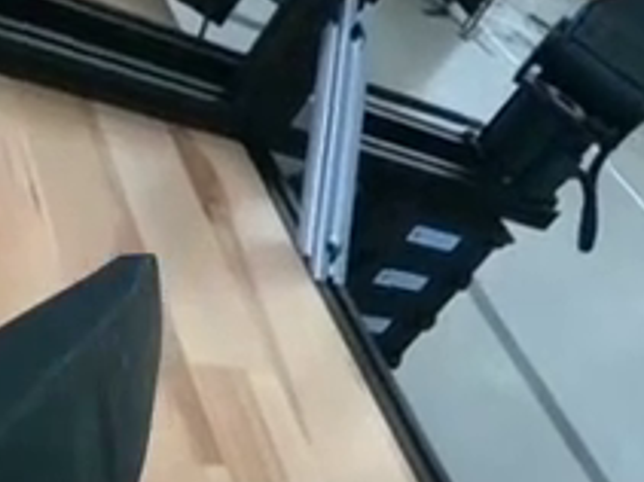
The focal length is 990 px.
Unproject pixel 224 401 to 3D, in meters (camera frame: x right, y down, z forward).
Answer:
(-0.037, 0.060, 0.389)

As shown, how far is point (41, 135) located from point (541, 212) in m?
0.400

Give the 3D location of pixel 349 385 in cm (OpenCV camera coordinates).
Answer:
(1.2, 6.3, 44.6)

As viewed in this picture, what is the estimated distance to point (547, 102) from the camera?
0.680 m

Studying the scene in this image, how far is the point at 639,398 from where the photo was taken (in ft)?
9.001

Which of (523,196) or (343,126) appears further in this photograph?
(523,196)

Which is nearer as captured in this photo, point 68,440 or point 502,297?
point 68,440

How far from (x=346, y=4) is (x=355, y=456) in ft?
0.775

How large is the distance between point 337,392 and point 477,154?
324mm

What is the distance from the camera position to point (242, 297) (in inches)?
17.67

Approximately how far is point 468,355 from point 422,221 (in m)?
1.766

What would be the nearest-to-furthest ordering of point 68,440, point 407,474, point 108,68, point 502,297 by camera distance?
point 68,440, point 407,474, point 108,68, point 502,297

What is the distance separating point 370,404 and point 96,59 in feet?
0.727

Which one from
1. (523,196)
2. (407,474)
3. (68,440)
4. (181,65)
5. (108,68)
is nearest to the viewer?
(68,440)

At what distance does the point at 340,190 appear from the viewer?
0.512m

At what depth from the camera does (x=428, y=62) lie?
369.7cm

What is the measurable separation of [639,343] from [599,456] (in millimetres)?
757

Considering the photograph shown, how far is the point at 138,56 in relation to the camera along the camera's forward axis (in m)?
0.548

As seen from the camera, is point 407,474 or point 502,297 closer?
point 407,474

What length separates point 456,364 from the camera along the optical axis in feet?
7.614

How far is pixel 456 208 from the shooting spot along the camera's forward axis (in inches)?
26.31

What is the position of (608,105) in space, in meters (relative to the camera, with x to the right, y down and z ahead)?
(0.194, -0.092, 0.663)

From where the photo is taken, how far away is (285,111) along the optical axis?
1.816 ft
